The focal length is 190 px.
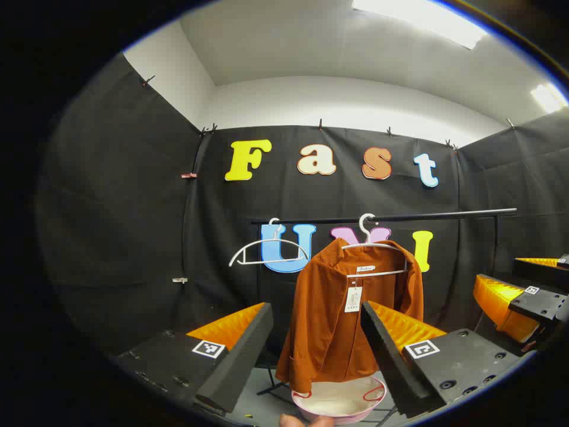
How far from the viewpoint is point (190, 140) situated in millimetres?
1145

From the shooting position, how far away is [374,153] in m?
1.095

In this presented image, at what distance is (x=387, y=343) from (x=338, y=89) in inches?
84.43

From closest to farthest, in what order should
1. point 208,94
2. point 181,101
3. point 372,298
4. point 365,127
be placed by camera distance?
point 372,298
point 365,127
point 181,101
point 208,94

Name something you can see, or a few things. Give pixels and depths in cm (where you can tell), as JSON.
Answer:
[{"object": "rust-orange shirt", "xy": [347, 309], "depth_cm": 47.6}, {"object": "pink laundry hamper", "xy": [339, 402]}]

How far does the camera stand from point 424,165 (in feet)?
3.300

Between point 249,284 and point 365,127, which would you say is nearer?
point 249,284

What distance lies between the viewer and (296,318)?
0.445 m

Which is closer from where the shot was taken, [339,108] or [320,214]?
[320,214]

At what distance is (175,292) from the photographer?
36.79 inches

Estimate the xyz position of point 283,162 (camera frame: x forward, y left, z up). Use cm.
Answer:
(116.7, 1.4, 36.9)

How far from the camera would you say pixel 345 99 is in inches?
57.41

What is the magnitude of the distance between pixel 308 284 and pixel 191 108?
2145mm

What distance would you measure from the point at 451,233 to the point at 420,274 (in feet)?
2.589

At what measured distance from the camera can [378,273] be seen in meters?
0.490

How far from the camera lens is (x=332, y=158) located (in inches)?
44.70

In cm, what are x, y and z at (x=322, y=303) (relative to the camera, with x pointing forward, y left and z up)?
(44.8, -9.3, -27.6)

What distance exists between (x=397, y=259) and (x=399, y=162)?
2.938 ft
